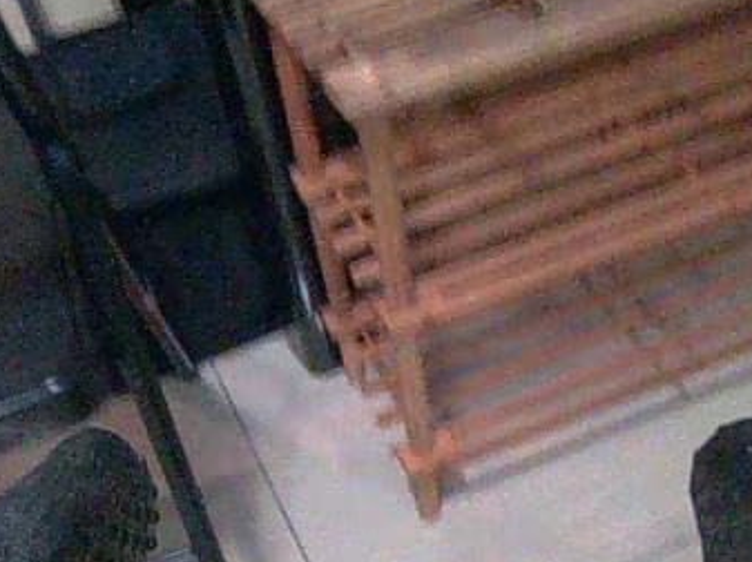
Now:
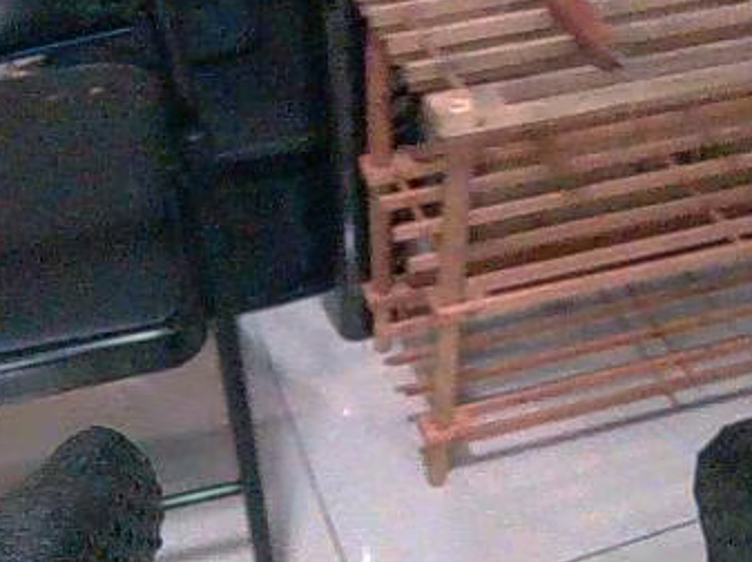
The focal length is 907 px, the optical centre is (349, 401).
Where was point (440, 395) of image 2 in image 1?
[414, 420]
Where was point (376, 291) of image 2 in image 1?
[334, 315]
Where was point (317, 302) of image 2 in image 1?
[279, 338]
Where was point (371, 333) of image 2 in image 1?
[340, 364]
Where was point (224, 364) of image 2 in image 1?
[149, 421]
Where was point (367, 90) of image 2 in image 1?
[284, 98]
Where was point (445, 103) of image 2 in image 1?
[347, 77]
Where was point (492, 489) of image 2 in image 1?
[493, 516]
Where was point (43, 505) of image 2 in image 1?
on the gripper
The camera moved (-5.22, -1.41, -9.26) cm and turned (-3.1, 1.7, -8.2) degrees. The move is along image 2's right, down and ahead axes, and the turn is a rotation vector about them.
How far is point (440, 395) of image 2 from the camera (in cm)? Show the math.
In image 1: (414, 420)
Lens distortion: small
Without the rotation = (414, 420) rotated by (3.1, -1.7, 8.2) degrees = (387, 378)
Shift in x = 387 − 440 = -53 px
Pixels from centre = 387 − 349 = 38 px
Depth = (focal length × move right − pixels from centre × move ahead) / shift = (907 × (-5.22) − 38 × (-9.26)) / (-53) = (-4734.54 − (-351.88)) / (-53) = -4382.66 / (-53) = 82.7 cm
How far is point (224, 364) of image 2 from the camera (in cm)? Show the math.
In image 1: (149, 421)
Lens distortion: small
Without the rotation = (149, 421) rotated by (3.1, -1.7, 8.2) degrees = (123, 341)
Shift in x = 123 − 224 = -101 px
Pixels from centre = 123 − 349 = -226 px
Depth = (focal length × move right − pixels from centre × move ahead) / shift = (907 × (-5.22) − (-226) × (-9.26)) / (-101) = (-4734.54 − 2092.76) / (-101) = -6827.3 / (-101) = 67.6 cm
